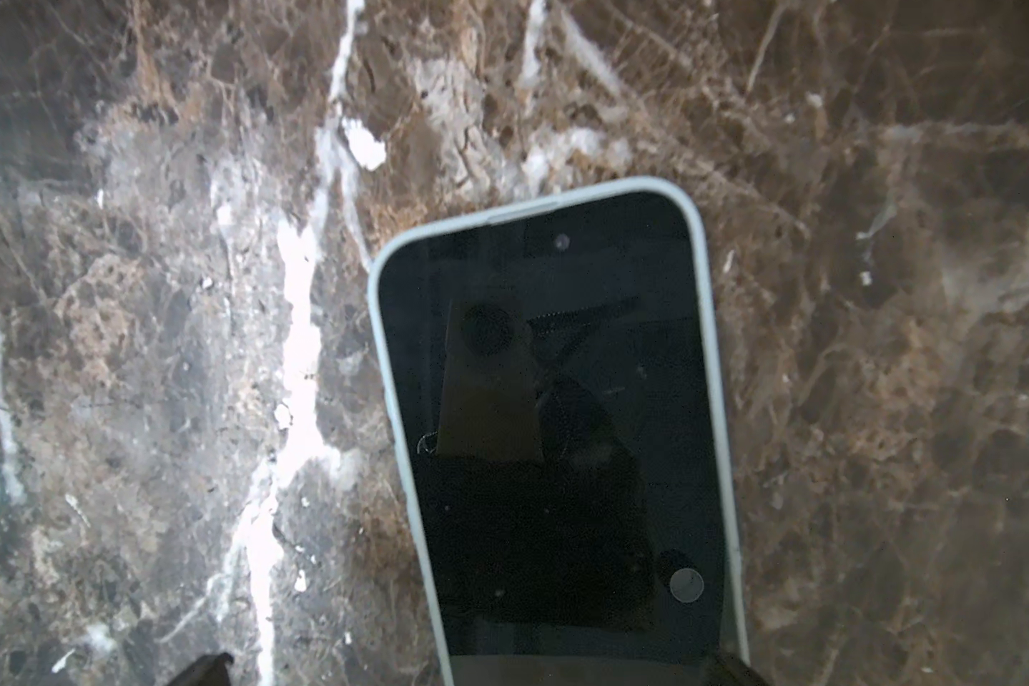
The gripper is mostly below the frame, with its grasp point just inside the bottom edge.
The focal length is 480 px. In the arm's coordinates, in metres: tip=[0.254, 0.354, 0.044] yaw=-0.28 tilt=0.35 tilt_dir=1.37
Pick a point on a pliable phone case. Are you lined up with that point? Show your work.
Pliable phone case: at (633, 185)
Where the gripper would land: (461, 613)
Offset right in the image: about 0.037 m
Offset up in the image: about 0.092 m
Image right, in the arm's axes = (cos(yaw), sin(yaw)) = (cos(-0.28), sin(-0.28)) = (0.961, -0.276)
Image up, in the arm's axes = (-sin(yaw), cos(yaw)) = (0.276, 0.961)
Move = offset right * image right + offset up * image up = 0.037 * (0.961, -0.276) + 0.092 * (0.276, 0.961) = (0.061, 0.078) m
New position = tip + move = (0.254, 0.354) + (0.061, 0.078) = (0.315, 0.432) m
Distance to move = sqrt(0.061^2 + 0.078^2) = 0.099 m
Lined up (within 0.02 m)? 0.099 >= 0.02, so no
